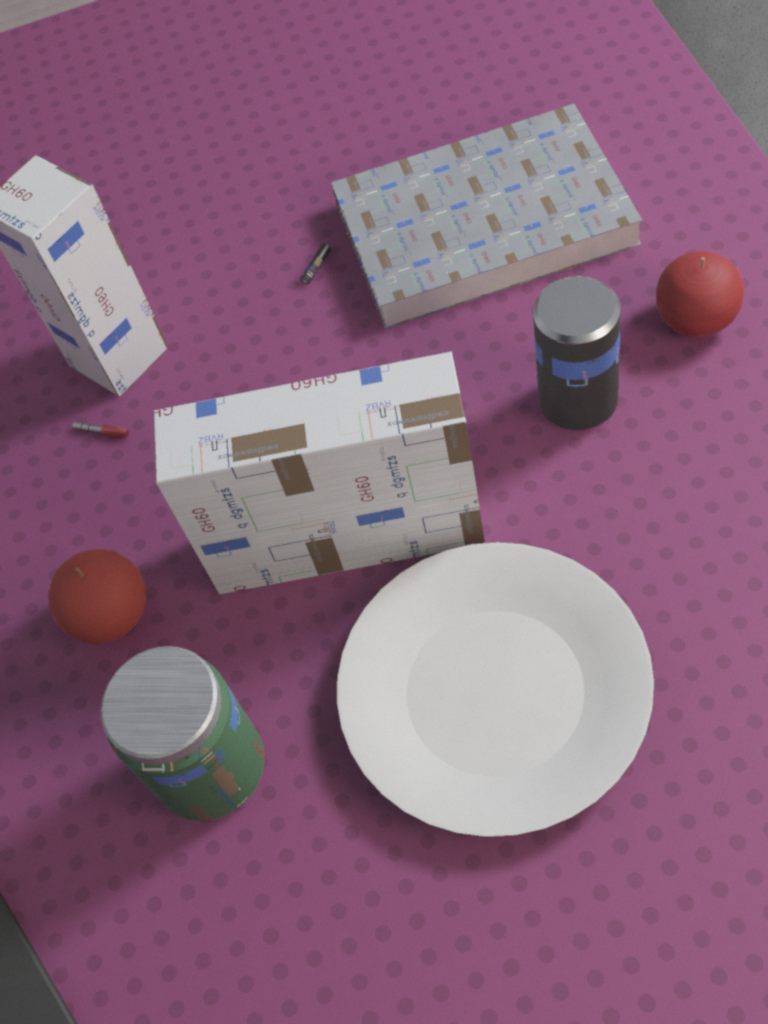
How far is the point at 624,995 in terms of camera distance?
0.790m

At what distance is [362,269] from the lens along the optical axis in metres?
1.148

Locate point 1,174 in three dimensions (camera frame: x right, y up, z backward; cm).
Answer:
(-40.4, 35.6, -129.6)

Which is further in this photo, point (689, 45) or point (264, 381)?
point (689, 45)

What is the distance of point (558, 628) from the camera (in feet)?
3.033

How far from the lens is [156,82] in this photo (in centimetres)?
133.7

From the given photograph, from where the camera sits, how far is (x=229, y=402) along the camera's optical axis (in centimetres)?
87.5

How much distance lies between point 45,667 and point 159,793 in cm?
19.0

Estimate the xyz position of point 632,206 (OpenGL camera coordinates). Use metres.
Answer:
(0.222, 0.273, -1.098)

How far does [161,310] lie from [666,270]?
1.530 ft

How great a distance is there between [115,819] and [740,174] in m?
0.792

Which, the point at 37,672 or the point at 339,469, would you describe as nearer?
the point at 339,469

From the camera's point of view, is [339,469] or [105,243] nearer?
[339,469]

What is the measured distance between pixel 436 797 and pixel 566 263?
1.666 feet

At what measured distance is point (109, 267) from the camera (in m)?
1.024

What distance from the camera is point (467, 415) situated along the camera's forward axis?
1.045 metres

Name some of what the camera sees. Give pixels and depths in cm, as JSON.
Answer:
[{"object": "box", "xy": [322, 473], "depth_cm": 86.5}, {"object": "plug", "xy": [102, 429], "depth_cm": 108.5}]

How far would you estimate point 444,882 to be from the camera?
844mm
